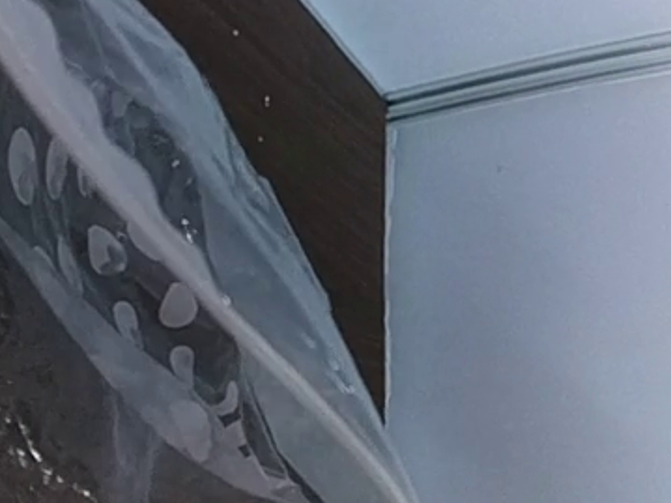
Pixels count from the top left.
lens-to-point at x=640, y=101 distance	24.4 in
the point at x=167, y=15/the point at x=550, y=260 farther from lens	the point at x=550, y=260
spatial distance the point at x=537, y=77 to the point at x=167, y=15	17.3 in
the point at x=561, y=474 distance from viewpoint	21.2 in
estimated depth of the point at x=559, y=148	25.4 in
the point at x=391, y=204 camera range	28.3 in
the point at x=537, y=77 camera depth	25.9 in
